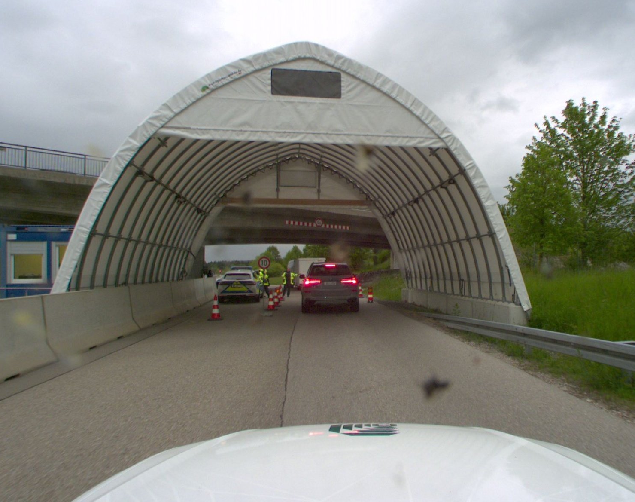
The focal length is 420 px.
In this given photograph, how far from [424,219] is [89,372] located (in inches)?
462

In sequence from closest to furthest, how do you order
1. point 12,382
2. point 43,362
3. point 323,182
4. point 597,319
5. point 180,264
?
point 12,382
point 43,362
point 597,319
point 180,264
point 323,182

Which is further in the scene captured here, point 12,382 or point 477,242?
point 477,242

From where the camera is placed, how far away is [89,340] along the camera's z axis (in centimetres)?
873

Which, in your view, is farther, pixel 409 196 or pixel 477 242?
pixel 409 196

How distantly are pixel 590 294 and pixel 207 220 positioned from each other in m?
15.5

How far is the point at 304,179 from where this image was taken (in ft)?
64.9

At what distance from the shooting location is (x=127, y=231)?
472 inches

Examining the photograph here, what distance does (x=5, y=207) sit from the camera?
23.9 meters

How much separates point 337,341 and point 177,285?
28.6ft

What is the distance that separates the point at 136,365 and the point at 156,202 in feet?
23.1

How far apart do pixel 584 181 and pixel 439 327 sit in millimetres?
19301

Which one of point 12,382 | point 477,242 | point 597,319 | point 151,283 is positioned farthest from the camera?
point 151,283

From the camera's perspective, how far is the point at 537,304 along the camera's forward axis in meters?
10.1

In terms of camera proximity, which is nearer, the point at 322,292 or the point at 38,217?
the point at 322,292

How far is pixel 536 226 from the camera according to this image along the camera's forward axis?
61.5 feet

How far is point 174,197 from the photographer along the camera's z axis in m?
14.4

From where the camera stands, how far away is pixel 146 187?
38.9 ft

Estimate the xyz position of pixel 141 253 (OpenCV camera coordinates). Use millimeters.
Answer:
(-5383, 100, 13565)

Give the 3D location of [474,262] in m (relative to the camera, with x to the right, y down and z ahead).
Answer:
(4.78, 0.35, 12.14)

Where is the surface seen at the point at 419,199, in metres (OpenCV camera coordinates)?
(3.62, -1.79, 14.33)

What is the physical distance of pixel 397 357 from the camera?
6.91 meters

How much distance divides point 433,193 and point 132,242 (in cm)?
921
